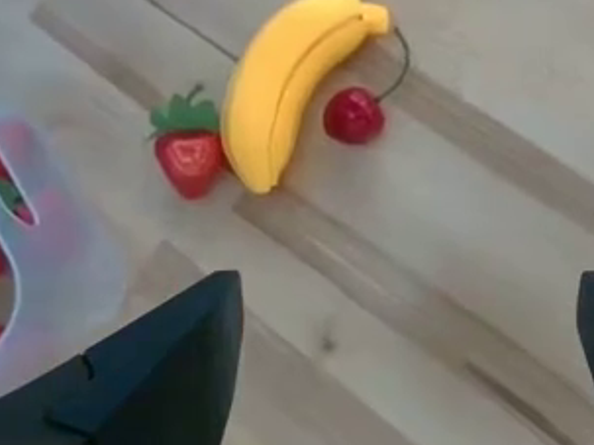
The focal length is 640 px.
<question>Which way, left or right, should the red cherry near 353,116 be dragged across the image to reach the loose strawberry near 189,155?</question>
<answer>Left.</answer>
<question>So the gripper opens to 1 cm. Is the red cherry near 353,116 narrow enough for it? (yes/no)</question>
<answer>No.</answer>
